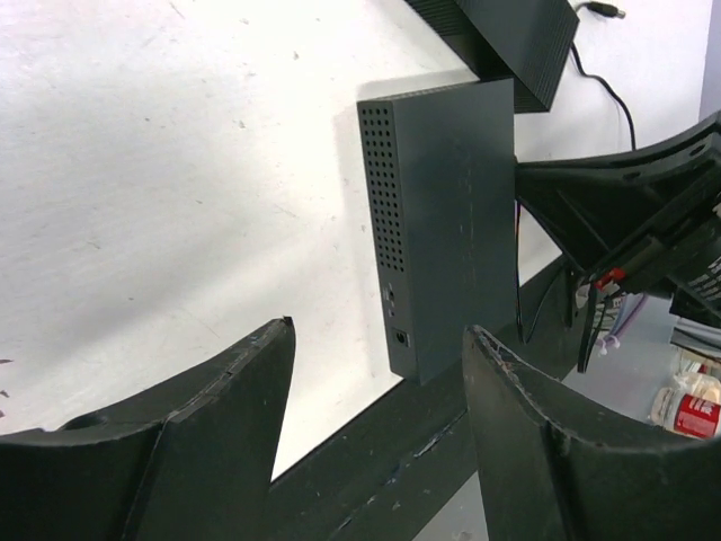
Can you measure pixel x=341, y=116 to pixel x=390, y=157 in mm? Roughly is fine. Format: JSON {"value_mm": 30}
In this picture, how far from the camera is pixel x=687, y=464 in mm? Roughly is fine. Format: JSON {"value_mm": 37}
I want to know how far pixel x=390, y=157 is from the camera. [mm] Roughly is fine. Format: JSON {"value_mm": 235}
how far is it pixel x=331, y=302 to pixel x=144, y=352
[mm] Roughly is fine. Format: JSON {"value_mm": 92}
